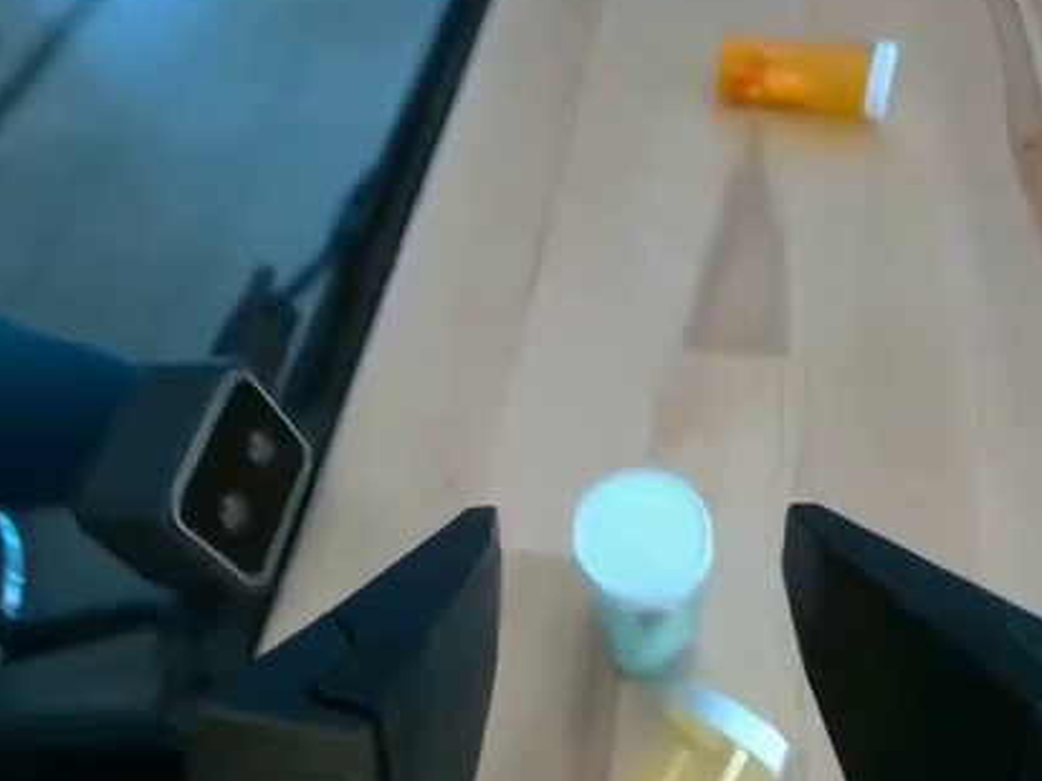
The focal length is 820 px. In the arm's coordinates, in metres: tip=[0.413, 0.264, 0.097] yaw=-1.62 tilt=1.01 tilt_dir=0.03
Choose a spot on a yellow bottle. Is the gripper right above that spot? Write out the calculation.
Yellow bottle: at (686, 764)
Spot straight below the gripper: (673, 715)
Offset right in the picture ~ 0.002 m
Offset up in the picture ~ -0.008 m
Picture right, in the arm's axes = (cos(yaw), sin(yaw)) = (cos(-1.62), sin(-1.62)) = (-0.049, -0.999)
Picture up, in the arm's axes = (-sin(yaw), cos(yaw)) = (0.999, -0.049)
Move = offset right * picture right + offset up * picture up = 0.002 * (-0.049, -0.999) + (-0.008) * (0.999, -0.049) = (-0.008, -0.002) m
New position = tip + move = (0.413, 0.264) + (-0.008, -0.002) = (0.405, 0.262) m
Length of the move = sqrt((-0.008)**2 + (-0.002)**2) = 0.008 m
Lined up (within 0.02 m)? 0.008 < 0.02, so yes
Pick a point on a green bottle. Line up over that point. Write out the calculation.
Green bottle: at (643, 562)
Spot straight below the gripper: (673, 715)
Offset right in the picture ~ -0.003 m
Offset up in the picture ~ 0.017 m
Picture right, in the arm's axes = (cos(yaw), sin(yaw)) = (cos(-1.62), sin(-1.62)) = (-0.049, -0.999)
Picture up, in the arm's axes = (-sin(yaw), cos(yaw)) = (0.999, -0.049)
Move = offset right * picture right + offset up * picture up = -0.003 * (-0.049, -0.999) + 0.017 * (0.999, -0.049) = (0.017, 0.002) m
New position = tip + move = (0.413, 0.264) + (0.017, 0.002) = (0.430, 0.266) m
Length of the move = sqrt(0.017**2 + 0.002**2) = 0.017 m
Lined up already (within 0.02 m)? 0.017 < 0.02, so yes
